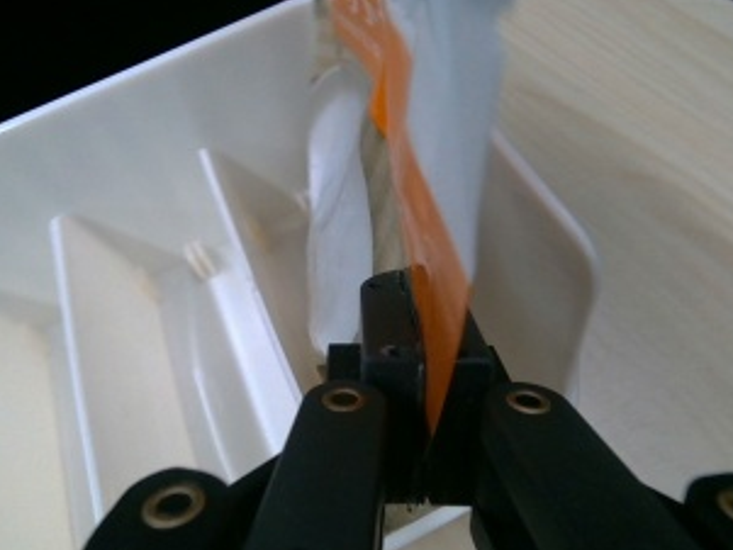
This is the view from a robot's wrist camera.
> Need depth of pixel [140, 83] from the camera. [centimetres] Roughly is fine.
15 cm
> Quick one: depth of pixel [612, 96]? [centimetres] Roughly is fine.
24 cm
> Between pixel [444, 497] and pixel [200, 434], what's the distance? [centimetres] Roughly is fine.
13 cm
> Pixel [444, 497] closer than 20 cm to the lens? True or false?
true
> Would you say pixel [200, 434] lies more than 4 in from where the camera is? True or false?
true
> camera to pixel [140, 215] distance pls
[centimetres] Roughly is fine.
19 cm
